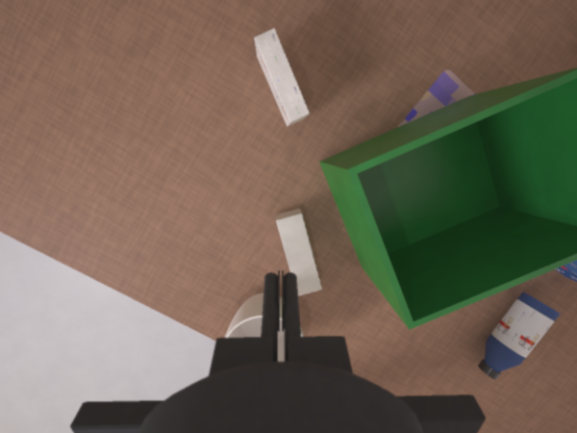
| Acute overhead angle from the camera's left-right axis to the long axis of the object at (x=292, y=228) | 75 deg |
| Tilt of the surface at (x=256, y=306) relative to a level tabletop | 84 deg |
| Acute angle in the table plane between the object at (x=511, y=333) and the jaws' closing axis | 60 deg |
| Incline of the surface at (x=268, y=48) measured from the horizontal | 0 deg |
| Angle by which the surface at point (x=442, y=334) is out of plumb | 90 deg |
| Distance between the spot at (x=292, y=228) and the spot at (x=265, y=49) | 22.7 cm |
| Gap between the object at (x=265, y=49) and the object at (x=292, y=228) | 12.1 cm |
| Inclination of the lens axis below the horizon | 77 deg |
